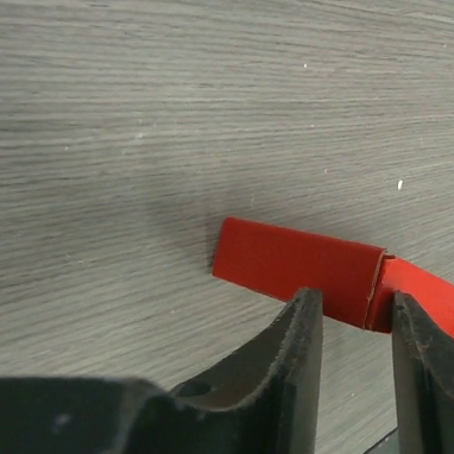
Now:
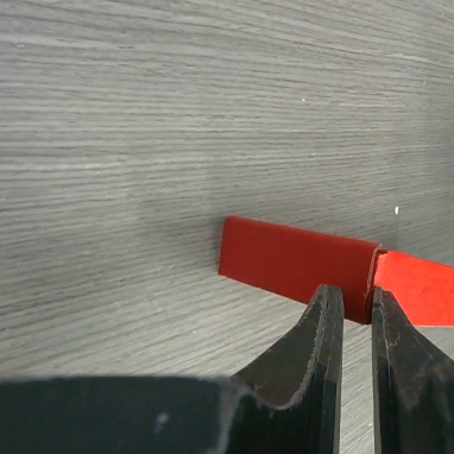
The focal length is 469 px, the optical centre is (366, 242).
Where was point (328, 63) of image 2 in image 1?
[337, 24]
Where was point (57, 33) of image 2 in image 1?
out of view
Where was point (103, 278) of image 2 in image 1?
[74, 259]
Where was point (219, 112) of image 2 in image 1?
[207, 80]
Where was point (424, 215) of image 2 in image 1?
[430, 189]
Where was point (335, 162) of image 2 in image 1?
[337, 134]
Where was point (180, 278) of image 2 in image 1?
[158, 258]
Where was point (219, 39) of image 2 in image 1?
out of view
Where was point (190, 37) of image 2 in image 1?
out of view
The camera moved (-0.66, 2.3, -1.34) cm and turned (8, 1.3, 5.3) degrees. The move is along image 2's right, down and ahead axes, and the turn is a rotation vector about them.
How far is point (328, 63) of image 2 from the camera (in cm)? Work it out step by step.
Match in image 1: (337, 24)
Lens distortion: small
Corrected for the turn = (337, 24) rotated by (-8, -1.3, -5.3) degrees = (312, 103)
Disparity in y = 103 - 63 = 40 px
Pixels from centre = 103 - 242 = -139 px
Depth = (focal length * move down - pixels from centre * move ahead) / disparity = (469 * 2.3 - (-139) * (-1.34)) / 40 = (1078.7 - 186.26) / 40 = 892.44 / 40 = 22.3 cm
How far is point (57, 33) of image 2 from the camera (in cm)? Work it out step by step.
Match in image 1: out of view, so can't triangulate
Estimated depth ~ 14.0 cm
